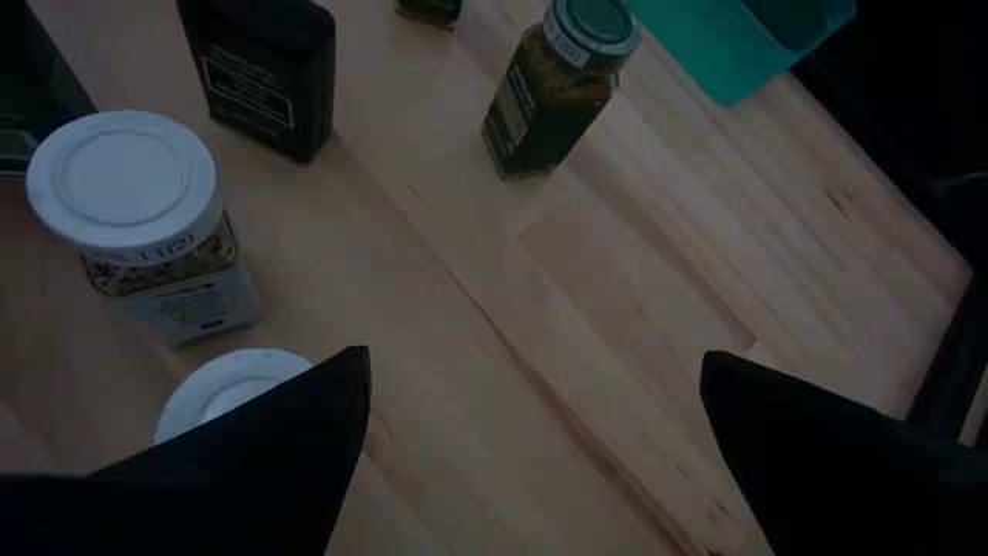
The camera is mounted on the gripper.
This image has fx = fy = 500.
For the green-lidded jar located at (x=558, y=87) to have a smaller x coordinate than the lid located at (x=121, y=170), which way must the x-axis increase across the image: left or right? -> left
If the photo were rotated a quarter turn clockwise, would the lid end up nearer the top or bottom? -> top
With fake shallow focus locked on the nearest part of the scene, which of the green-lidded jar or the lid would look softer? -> the green-lidded jar
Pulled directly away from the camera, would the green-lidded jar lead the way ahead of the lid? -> yes
